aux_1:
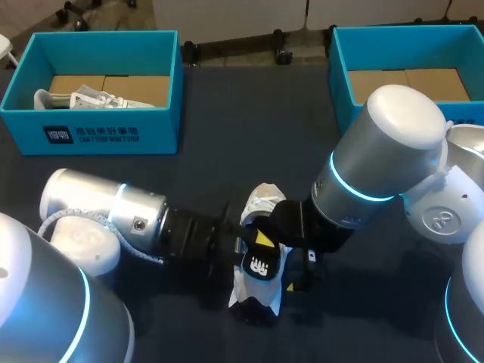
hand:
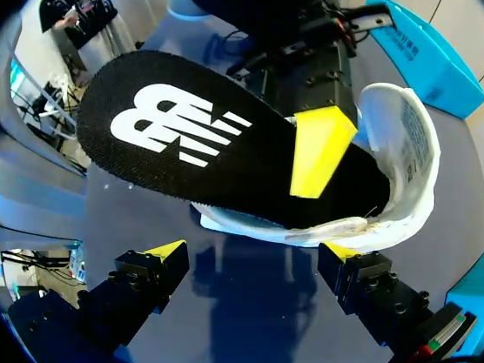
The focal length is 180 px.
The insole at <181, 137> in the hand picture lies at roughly 2.4 inches from the camera.
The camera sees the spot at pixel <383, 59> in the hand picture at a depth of 10.4 inches.
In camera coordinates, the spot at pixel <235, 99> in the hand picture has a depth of 2.6 inches.
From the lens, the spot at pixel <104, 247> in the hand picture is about 7.9 inches away.
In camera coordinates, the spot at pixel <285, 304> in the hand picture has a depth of 6.6 inches.
